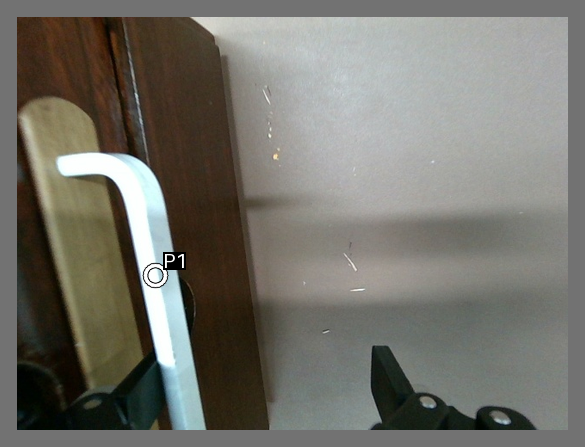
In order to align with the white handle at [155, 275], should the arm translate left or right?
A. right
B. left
B. left
